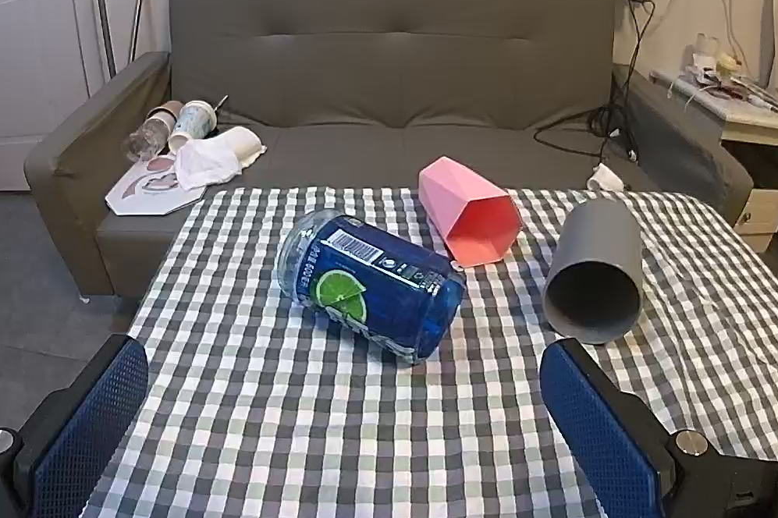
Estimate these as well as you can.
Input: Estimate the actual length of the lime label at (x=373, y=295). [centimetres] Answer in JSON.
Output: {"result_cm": 9.8}
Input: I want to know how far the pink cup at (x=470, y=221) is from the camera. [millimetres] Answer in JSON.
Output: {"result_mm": 390}
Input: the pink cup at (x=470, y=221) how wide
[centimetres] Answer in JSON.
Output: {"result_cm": 6.3}
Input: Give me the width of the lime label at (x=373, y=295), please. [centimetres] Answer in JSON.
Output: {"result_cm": 6.5}
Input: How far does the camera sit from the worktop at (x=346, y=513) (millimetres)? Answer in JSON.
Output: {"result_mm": 205}
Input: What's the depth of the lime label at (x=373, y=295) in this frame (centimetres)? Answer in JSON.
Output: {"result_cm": 27.7}
